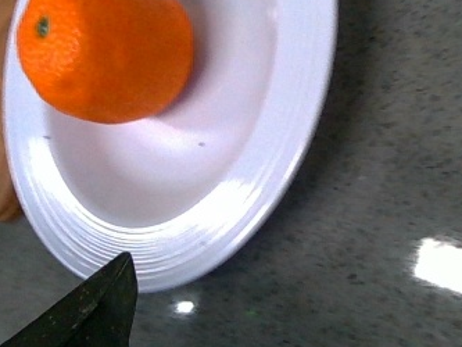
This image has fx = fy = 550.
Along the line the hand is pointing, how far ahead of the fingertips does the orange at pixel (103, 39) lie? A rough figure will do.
14 centimeters

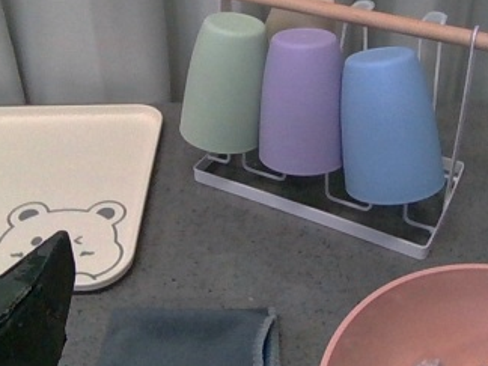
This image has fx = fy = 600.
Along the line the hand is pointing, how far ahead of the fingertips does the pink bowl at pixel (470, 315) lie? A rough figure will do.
17 centimeters

